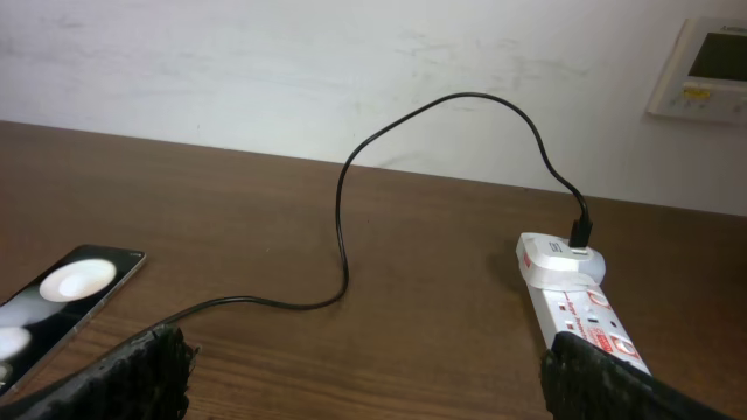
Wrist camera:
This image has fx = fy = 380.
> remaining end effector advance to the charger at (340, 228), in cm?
About 33.0 cm, forward only.
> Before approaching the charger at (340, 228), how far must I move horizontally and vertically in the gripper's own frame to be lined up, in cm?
Move 3.8 cm left and 13.8 cm down.
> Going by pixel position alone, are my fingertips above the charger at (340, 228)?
No.
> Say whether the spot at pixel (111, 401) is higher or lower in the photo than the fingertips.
In the photo, the spot at pixel (111, 401) appears lower than the fingertips.
